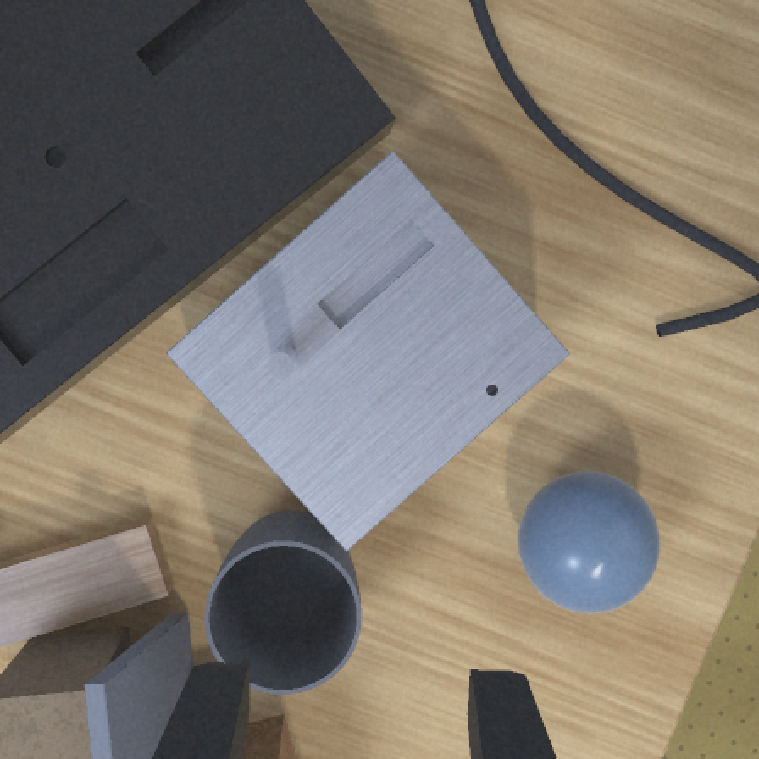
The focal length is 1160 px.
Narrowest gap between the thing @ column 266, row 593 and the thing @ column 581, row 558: 6.6 cm
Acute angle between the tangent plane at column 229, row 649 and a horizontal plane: 89°
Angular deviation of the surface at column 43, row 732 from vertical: 90°
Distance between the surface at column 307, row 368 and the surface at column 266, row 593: 11.9 cm
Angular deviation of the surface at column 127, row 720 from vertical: 14°
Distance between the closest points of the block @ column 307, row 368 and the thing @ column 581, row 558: 4.2 cm
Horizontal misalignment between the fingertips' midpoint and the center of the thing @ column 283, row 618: 8.8 cm
